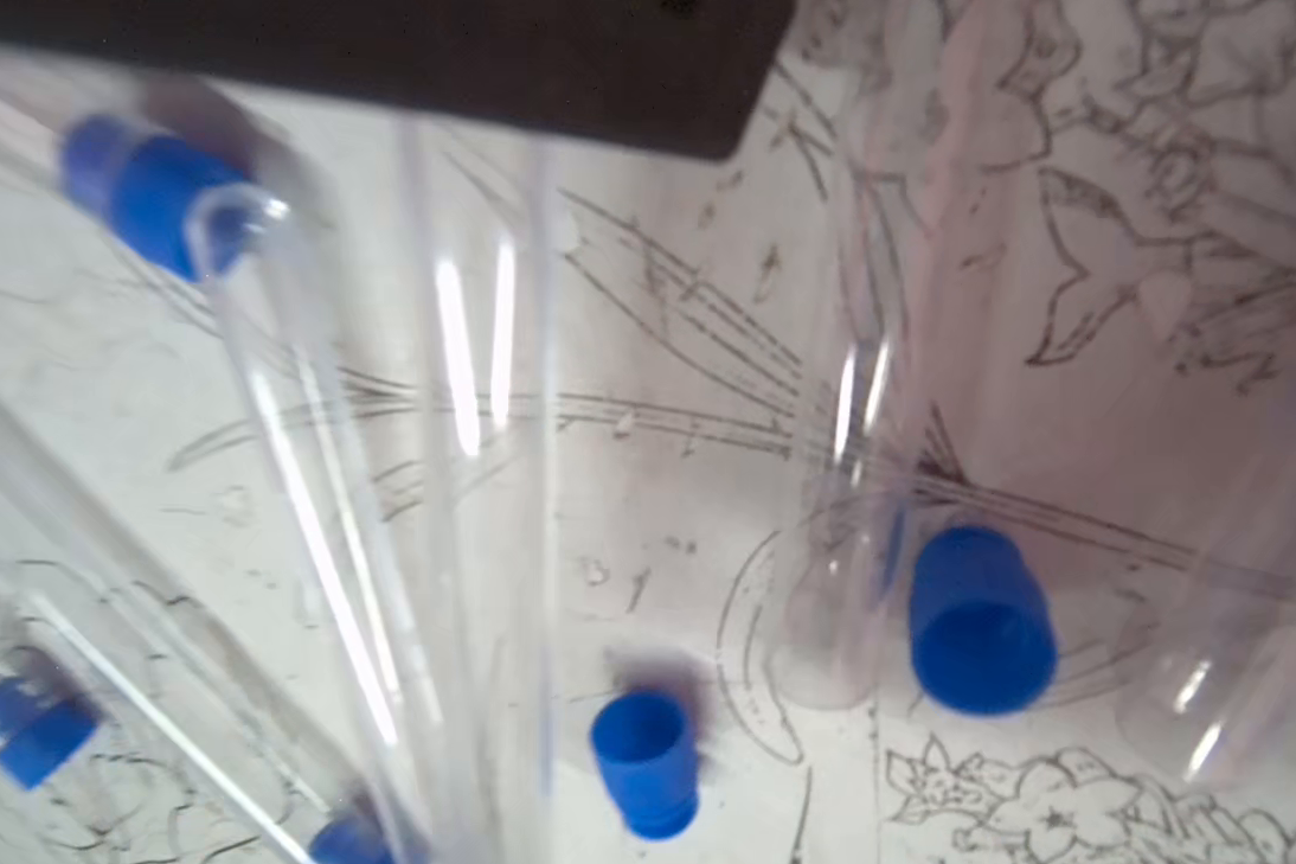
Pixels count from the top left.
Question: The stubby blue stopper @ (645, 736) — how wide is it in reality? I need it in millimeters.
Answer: 14 mm.

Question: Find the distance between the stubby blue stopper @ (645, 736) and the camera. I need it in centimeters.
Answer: 12.3 cm.

